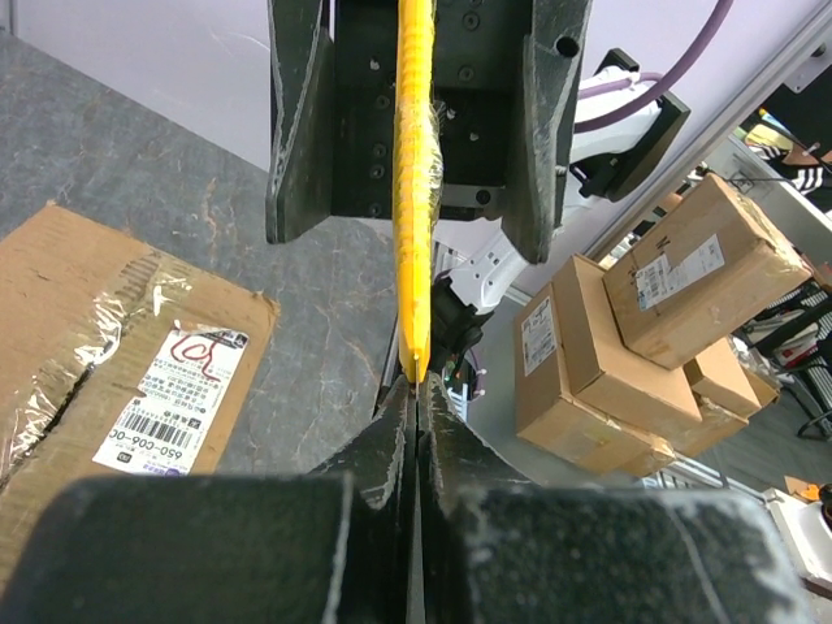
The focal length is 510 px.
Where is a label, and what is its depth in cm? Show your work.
Pixel: (157, 434)
Edge pixels: (141, 380), (211, 423)
Apparent size = sqrt((211 - 141)^2 + (423 - 380)^2) = 82 px
Physical size ≈ 5.2 cm
Depth = focal length * physical size / apparent size = 510 * 5.2 / 82 = 32.3 cm
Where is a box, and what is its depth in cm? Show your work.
Pixel: (715, 260)
Edge pixels: (626, 344), (766, 218)
Apparent size = sqrt((766 - 626)^2 + (344 - 218)^2) = 188 px
Physical size ≈ 24.4 cm
Depth = focal length * physical size / apparent size = 510 * 24.4 / 188 = 66.2 cm
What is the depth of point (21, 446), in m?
0.270
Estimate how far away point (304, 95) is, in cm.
15.0
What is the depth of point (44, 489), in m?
0.264
